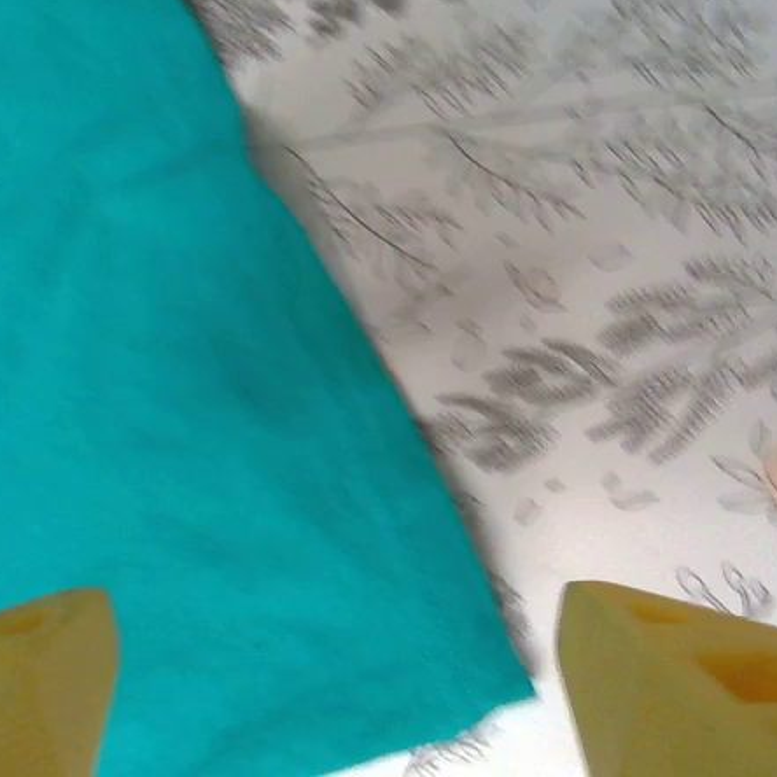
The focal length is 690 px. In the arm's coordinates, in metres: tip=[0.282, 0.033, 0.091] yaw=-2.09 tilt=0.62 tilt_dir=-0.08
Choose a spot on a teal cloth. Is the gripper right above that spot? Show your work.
Teal cloth: at (69, 361)
Spot straight below the gripper: (423, 537)
Gap right in the picture ≈ -0.100 m
Gap up in the picture ≈ 0.046 m
Picture right, in the arm's axes = (cos(yaw), sin(yaw)) = (cos(-2.09), sin(-2.09)) = (-0.496, -0.868)
Picture up, in the arm's axes = (-sin(yaw), cos(yaw)) = (0.868, -0.496)
Move = gap right * picture right + gap up * picture up = -0.100 * (-0.496, -0.868) + 0.046 * (0.868, -0.496) = (0.090, 0.064) m
New position = tip + move = (0.282, 0.033) + (0.090, 0.064) = (0.372, 0.097) m
Length of the move = sqrt(0.090^2 + 0.064^2) = 0.110 m
Lined up (within 0.02 m)? 0.110 >= 0.02, so no
